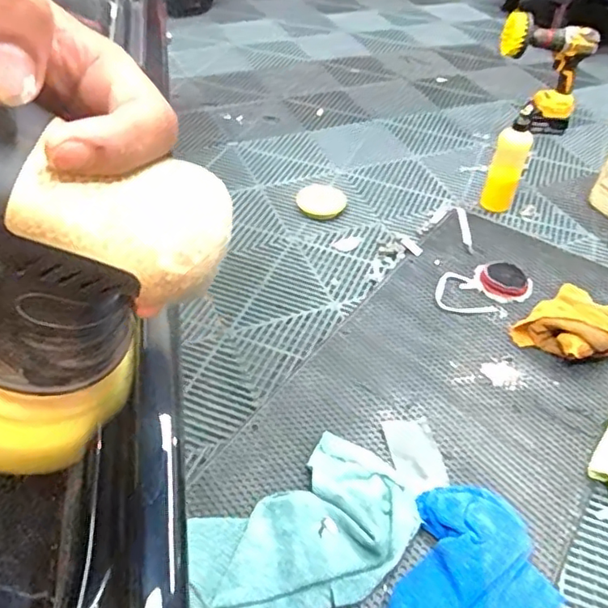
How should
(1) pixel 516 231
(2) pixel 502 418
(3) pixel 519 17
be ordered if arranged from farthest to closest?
(3) pixel 519 17 > (1) pixel 516 231 > (2) pixel 502 418

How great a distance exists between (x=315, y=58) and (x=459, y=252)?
105.6 cm

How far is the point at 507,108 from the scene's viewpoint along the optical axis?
1.622 metres

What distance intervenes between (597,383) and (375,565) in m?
0.492

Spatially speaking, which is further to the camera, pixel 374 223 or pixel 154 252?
pixel 374 223

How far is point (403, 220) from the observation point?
123.3 centimetres

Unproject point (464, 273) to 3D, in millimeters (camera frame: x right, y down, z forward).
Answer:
(296, -56, 1080)

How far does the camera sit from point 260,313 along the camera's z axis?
1021 millimetres

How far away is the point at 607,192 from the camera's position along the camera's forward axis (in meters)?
1.245

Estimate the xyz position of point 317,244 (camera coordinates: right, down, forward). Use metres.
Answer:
(0.027, -0.116, 1.155)

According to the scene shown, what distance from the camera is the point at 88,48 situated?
22.4 cm

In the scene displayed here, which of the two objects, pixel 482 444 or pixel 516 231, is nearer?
pixel 482 444

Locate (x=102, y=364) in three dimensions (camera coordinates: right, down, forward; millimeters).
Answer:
(-89, 27, 260)

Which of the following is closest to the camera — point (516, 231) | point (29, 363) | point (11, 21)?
point (11, 21)

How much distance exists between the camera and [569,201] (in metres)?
1.333

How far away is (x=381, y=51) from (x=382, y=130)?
613mm

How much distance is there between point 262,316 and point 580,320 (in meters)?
0.513

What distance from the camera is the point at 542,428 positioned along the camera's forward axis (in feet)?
2.795

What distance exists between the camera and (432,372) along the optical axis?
920 millimetres

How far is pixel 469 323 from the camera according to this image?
100.4 centimetres

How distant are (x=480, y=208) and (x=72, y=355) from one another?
115.5cm

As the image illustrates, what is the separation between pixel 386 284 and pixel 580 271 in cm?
38.8

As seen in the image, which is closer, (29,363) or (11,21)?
(11,21)
